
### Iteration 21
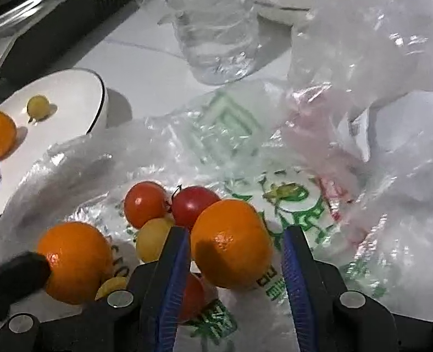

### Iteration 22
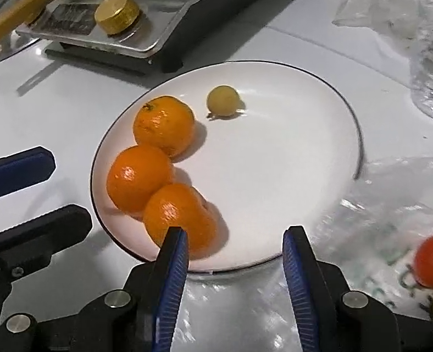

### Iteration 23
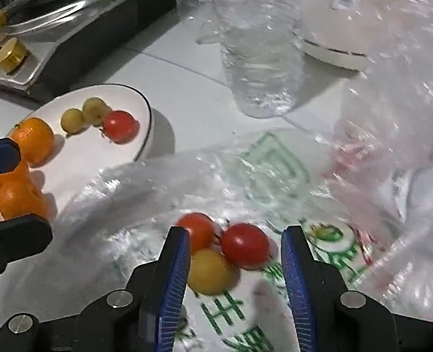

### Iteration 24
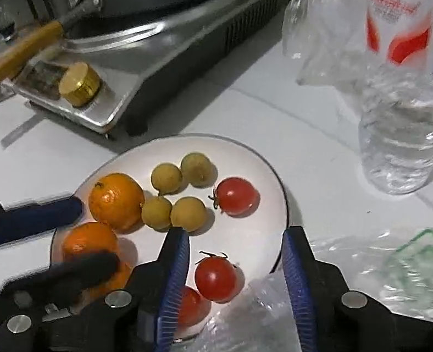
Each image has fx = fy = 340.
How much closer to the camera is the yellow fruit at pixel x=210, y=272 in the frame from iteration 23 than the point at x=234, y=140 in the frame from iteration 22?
2.6 in
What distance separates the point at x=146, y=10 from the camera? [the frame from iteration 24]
about 14.4 in
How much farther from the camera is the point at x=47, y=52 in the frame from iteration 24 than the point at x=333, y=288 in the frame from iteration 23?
12.4 in
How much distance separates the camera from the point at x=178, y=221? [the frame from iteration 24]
about 9.2 in
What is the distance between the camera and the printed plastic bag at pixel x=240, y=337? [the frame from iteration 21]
about 5.6 in
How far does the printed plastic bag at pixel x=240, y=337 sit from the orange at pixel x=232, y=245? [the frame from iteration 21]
about 1.9 in
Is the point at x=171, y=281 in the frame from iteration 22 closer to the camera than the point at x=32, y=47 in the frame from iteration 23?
yep
